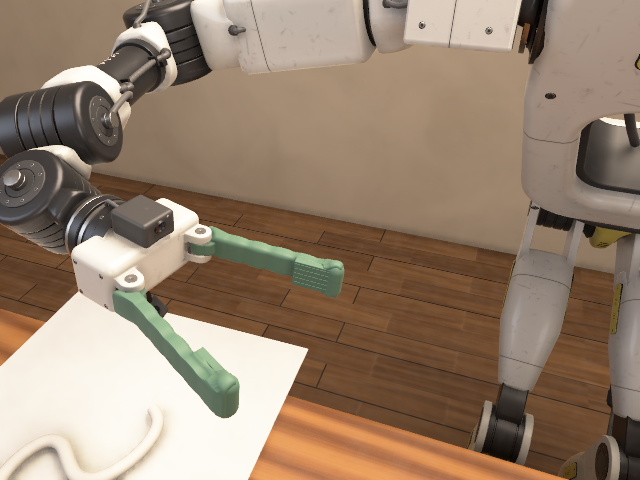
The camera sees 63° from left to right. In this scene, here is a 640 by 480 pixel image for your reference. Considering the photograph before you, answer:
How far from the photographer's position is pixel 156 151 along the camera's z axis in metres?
2.514

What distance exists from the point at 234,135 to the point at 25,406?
1732 mm

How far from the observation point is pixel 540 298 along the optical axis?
92.7 centimetres

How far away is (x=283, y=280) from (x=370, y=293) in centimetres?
34.4

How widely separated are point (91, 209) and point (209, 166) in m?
2.091

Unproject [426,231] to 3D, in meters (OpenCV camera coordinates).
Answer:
(0.459, -0.037, 2.248)

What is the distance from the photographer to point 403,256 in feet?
7.089

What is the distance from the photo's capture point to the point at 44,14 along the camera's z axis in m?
2.277

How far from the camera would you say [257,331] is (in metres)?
1.834

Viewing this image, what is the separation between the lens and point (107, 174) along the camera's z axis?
2.723 metres

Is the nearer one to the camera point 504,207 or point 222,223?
point 504,207

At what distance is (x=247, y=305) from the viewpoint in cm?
193.9

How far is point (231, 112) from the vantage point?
2.238 m

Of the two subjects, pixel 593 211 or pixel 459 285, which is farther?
pixel 459 285

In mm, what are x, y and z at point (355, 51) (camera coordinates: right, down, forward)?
(42, -223, 619)

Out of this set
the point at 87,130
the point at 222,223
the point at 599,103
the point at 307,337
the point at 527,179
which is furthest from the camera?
the point at 222,223

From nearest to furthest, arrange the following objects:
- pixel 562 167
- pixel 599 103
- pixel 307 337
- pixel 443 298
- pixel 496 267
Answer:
pixel 599 103 → pixel 562 167 → pixel 307 337 → pixel 443 298 → pixel 496 267

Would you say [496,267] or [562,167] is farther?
[496,267]

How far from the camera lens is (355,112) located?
204.1 centimetres

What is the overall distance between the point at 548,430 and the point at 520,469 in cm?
100.9

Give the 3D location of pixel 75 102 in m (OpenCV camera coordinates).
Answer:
(-0.213, -0.120, 0.456)

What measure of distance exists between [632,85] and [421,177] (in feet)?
5.080

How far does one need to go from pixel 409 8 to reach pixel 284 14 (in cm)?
15.6
